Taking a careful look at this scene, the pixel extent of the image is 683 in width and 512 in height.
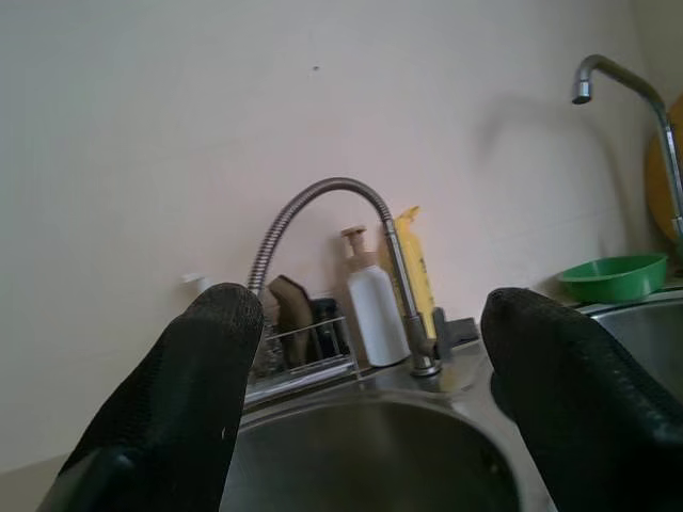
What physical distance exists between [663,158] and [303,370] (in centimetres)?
62.6

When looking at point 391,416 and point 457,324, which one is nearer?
point 391,416

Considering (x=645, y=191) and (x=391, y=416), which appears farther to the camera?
(x=645, y=191)

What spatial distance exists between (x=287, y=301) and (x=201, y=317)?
49.2 centimetres

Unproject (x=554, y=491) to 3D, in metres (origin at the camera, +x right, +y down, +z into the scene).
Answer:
(0.035, 0.039, 0.073)

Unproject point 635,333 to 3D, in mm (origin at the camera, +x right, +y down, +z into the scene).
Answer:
(378, 99, 563)

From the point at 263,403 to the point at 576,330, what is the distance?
1.796 feet

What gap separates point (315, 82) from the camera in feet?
2.066

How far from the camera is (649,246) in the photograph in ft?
2.414

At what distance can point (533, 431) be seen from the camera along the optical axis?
8.0 cm

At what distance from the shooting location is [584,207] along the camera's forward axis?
2.363 feet

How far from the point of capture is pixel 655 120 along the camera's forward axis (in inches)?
26.14

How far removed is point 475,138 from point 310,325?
15.37 inches

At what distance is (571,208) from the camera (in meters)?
0.716

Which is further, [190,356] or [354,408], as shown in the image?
[354,408]

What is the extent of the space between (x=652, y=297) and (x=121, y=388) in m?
0.679

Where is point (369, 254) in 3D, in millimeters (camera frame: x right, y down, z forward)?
(36, -3, 596)

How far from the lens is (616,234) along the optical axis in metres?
0.728

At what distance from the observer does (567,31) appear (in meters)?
0.757

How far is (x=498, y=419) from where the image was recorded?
0.396m

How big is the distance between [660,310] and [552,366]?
0.605m

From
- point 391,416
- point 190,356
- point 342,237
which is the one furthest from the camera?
point 342,237

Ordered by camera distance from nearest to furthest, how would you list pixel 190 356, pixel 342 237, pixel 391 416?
1. pixel 190 356
2. pixel 391 416
3. pixel 342 237
